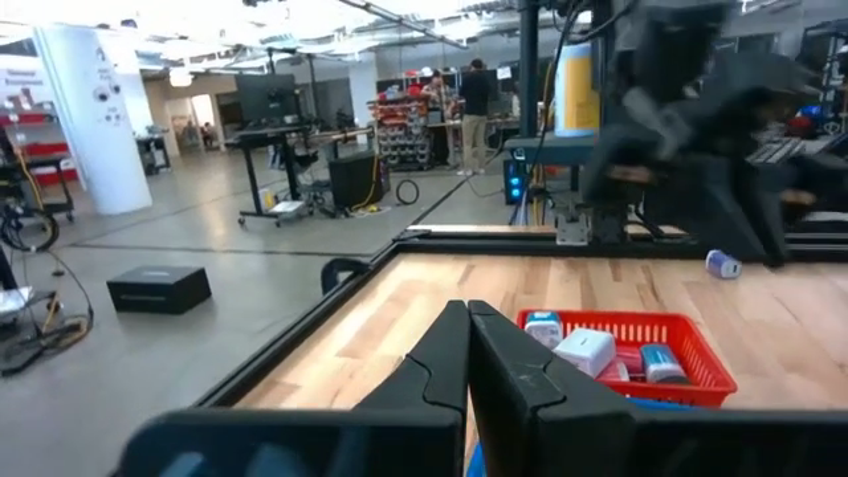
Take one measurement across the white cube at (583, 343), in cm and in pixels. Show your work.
Real size ≈ 3.9 cm
Edges: (569, 334), (609, 361)
Apparent size = sqrt((609 - 569)^2 + (361 - 334)^2) = 48 px
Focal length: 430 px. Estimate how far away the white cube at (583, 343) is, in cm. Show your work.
Depth = focal length * real size / apparent size = 430 * 3.9 / 48 = 34.9 cm
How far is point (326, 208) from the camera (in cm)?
427.6
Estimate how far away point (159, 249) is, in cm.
371.2
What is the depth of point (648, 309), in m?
0.517
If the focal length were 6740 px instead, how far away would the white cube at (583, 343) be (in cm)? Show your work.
Depth = focal length * real size / apparent size = 6740 * 3.9 / 48 = 547.6 cm
